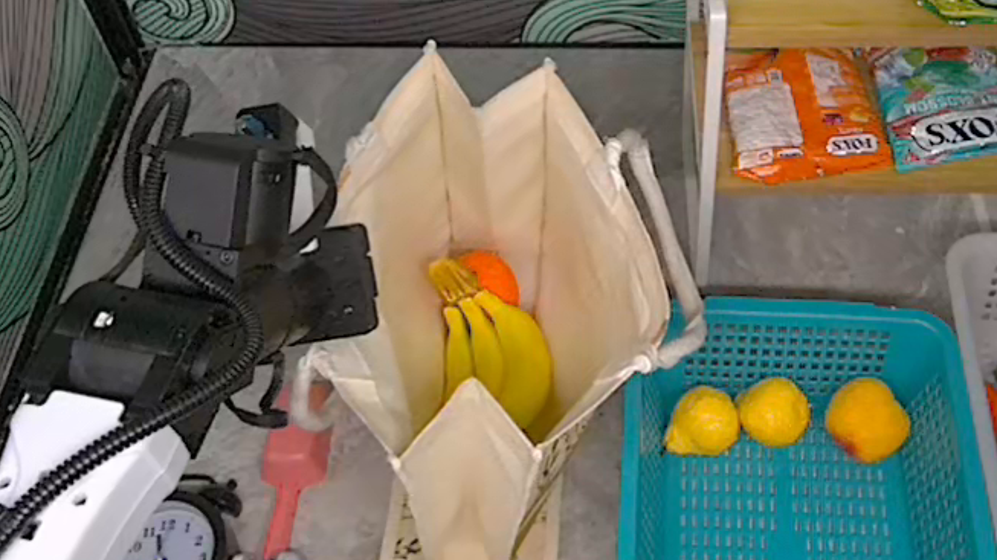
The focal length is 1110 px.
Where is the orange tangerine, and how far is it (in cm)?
(489, 270), 98.2 cm
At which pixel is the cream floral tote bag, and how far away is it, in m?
(527, 257), 1.043 m
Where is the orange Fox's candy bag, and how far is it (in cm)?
(791, 115), 93.3 cm
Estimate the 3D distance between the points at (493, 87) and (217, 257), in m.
0.291
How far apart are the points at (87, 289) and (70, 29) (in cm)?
74.2
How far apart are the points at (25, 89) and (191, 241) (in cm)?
63.7
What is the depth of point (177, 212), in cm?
55.4
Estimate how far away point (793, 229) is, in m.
1.087
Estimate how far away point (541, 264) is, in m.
1.040
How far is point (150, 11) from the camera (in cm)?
123.5
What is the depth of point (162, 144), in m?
0.561
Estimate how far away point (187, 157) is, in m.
0.554
